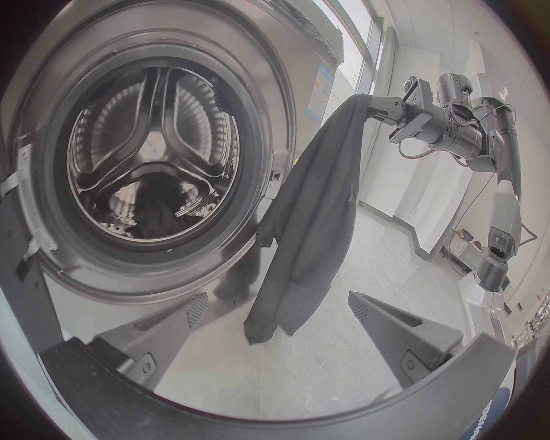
> What's the camera depth reading for the drum at [152, 159], in cm? A rough figure will do.
From where the picture was taken, the drum at [152, 159] is about 32 centimetres away.
> What's the distance from my viewpoint to pixel [261, 181], in cm? A rough figure will do.
The camera is separated from pixel [261, 181] by 27 centimetres.
> Could you estimate how far pixel [191, 225] is from the camera, in cm? A rough figure will do.
Pixel [191, 225] has a depth from the camera of 35 centimetres.
> Tell me how much more distant pixel [385, 194] is than pixel [223, 233]. Give it in cm. A rough figure will do.
Along the optical axis, pixel [385, 194] lies beyond pixel [223, 233] by 152 centimetres.
> What depth does the camera see pixel [234, 294] at, in cm? A rough figure will do.
The depth of pixel [234, 294] is 40 centimetres.
> How far back from the lens is pixel [239, 340], in cm? A rough figure will do.
Pixel [239, 340] is at a depth of 38 centimetres.
> Compute the depth of pixel [159, 236] in camera coordinates. Give it in cm. A rough figure will do.
Pixel [159, 236] lies at roughly 27 centimetres from the camera.
